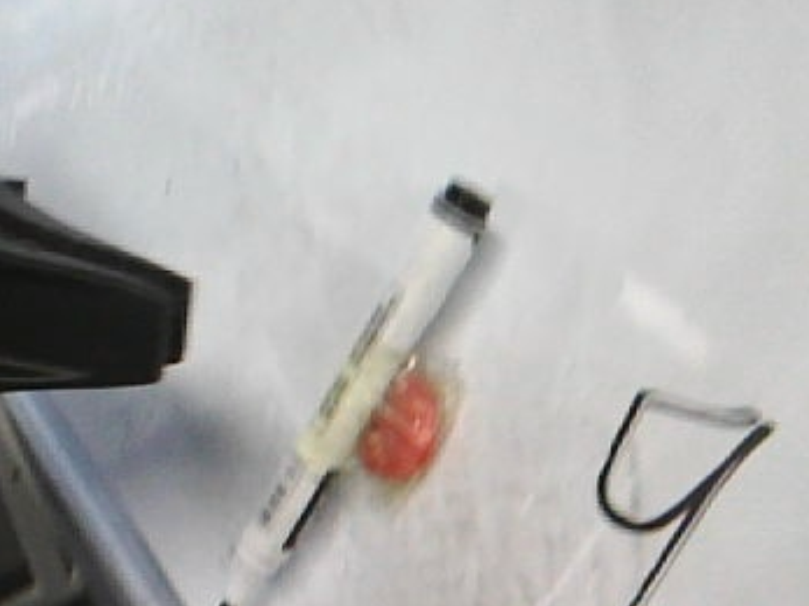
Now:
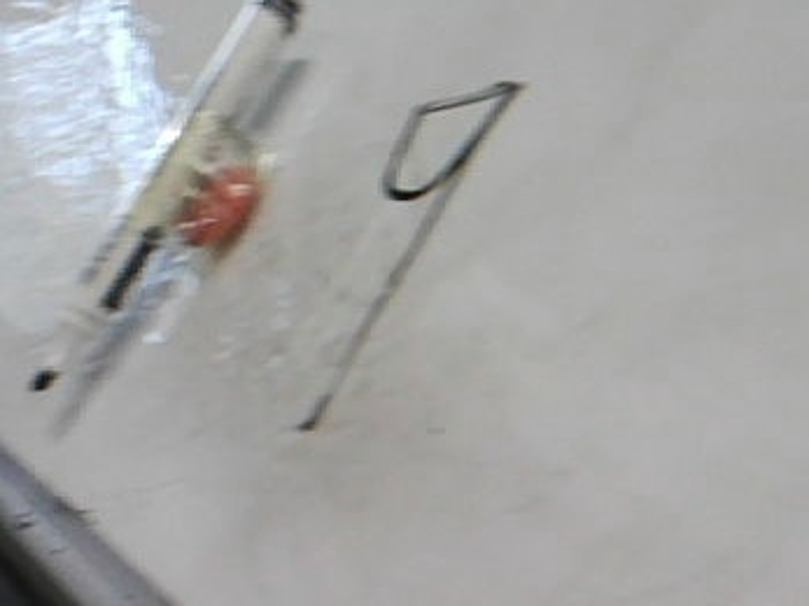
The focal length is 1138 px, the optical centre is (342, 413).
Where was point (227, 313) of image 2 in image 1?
[414, 575]
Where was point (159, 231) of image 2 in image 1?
[335, 467]
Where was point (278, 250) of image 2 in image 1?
[470, 519]
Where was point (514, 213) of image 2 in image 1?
out of view
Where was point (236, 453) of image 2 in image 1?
out of view
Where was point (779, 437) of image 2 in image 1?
out of view
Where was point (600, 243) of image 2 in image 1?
out of view
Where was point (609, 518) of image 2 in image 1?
out of view
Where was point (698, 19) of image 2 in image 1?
out of view
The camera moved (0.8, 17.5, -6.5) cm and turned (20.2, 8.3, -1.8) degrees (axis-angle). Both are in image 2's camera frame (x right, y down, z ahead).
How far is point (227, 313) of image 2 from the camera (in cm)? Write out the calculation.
Match in image 1: (414, 575)
Lens distortion: small
Without the rotation = (414, 575) rotated by (-20.2, -8.3, 1.8) degrees = (233, 1027)
Disparity in y = 1027 − 313 = 714 px
Pixels from centre = 1027 − 413 = 614 px
Depth = (focal length × move down − pixels from centre × move ahead) ÷ disparity = (1138 × 17.5 − 614 × (-6.5)) ÷ 714 = (19915 − (-3991)) ÷ 714 = 23906 ÷ 714 = 33.5 cm
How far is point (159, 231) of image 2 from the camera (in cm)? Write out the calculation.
Match in image 1: (335, 467)
Lens distortion: small
Without the rotation = (335, 467) rotated by (-20.2, -8.3, 1.8) degrees = (151, 895)
Disparity in y = 895 − 231 = 664 px
Pixels from centre = 895 − 413 = 482 px
Depth = (focal length × move down − pixels from centre × move ahead) ÷ disparity = (1138 × 17.5 − 482 × (-6.5)) ÷ 664 = (19915 − (-3133)) ÷ 664 = 23048 ÷ 664 = 34.7 cm
